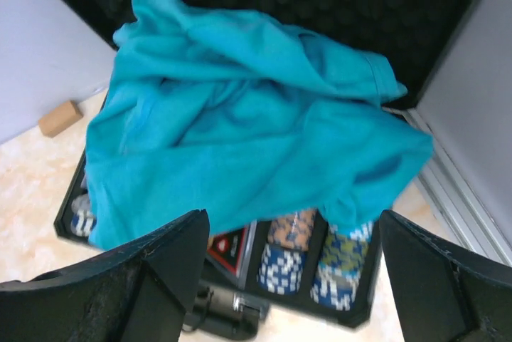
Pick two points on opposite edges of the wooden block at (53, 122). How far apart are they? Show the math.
Actual size ~ 5.5 cm
Edges: (41, 131), (77, 107)
Size in pixels = sqrt((77 - 41)**2 + (131 - 107)**2) = 43 px
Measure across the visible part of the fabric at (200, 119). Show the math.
Actual size ~ 25.8 cm
Edges: (88, 126), (381, 110)
Size in pixels = sqrt((381 - 88)**2 + (126 - 110)**2) = 293 px
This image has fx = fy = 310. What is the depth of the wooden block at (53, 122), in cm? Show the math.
Distance = focal length * actual size / size in pixels = 310 * 5.5 / 43 = 39.7 cm
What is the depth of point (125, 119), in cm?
27.7
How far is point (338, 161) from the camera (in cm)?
24.0
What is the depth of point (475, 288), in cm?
6.9
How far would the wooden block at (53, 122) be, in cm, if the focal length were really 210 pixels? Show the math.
Distance = focal length * actual size / size in pixels = 210 * 5.5 / 43 = 26.9 cm
